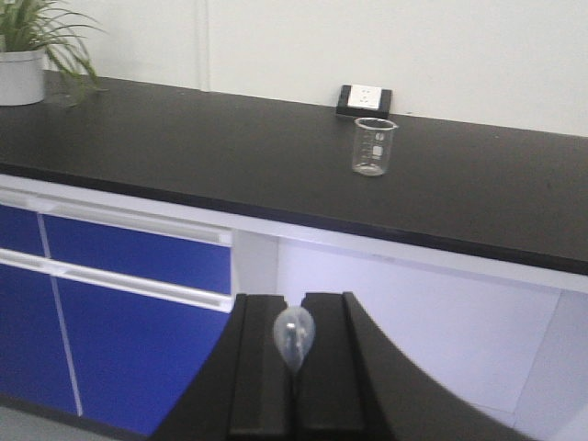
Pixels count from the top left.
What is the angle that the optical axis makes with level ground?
28°
